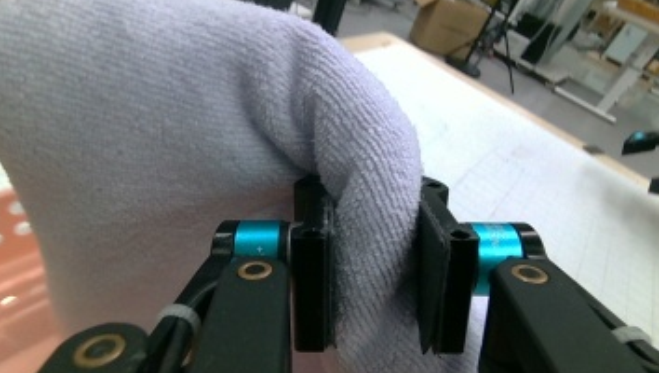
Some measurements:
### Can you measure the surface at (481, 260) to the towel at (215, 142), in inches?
2.6 inches

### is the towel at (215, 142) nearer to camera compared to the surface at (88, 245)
yes

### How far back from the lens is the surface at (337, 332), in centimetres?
8.6 centimetres

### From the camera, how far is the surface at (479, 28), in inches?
112.8 inches

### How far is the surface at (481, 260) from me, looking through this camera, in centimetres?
7.8 centimetres

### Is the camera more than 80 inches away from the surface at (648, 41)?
yes

